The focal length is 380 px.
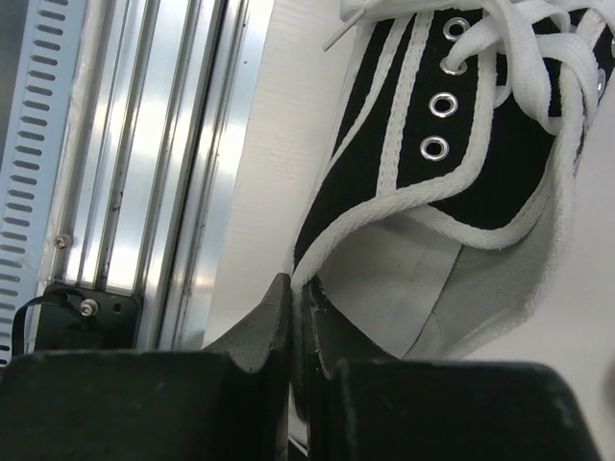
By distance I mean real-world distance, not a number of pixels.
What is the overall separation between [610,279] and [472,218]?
0.922ft

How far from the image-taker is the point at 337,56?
0.289 metres

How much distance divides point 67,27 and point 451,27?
0.281 metres

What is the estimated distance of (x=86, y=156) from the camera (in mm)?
281

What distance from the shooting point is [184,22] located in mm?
281

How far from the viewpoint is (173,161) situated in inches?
11.39

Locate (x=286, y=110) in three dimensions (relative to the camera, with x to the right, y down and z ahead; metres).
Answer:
(-0.016, -0.095, 0.290)

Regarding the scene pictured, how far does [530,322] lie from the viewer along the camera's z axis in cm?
31.2

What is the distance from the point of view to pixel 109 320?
28.4cm

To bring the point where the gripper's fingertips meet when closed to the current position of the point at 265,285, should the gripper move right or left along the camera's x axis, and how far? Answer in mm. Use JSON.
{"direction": "left", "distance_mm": 29}

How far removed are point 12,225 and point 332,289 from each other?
0.261 m

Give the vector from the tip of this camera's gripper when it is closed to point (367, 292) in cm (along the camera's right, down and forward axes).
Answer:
(3.0, 0.6, 1.8)

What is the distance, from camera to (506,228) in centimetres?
12.1

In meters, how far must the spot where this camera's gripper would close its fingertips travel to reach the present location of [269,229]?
0.150

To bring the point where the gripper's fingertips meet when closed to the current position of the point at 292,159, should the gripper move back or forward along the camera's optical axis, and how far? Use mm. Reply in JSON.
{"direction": "forward", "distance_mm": 143}

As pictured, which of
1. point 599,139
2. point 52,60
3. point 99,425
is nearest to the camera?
point 99,425

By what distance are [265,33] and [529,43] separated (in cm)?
22.4

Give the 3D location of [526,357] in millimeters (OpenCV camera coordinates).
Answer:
(184, 105, 314)

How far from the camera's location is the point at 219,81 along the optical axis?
0.287 m

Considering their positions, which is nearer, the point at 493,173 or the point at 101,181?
the point at 493,173

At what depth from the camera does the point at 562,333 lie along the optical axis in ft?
1.032

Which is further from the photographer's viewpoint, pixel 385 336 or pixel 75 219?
pixel 75 219

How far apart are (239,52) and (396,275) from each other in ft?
0.721

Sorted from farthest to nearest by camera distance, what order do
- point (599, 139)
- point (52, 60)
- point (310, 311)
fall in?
point (599, 139) > point (52, 60) > point (310, 311)

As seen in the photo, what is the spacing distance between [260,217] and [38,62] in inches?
7.80

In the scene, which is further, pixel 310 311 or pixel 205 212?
pixel 205 212

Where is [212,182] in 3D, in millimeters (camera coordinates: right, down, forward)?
(-74, -40, 293)
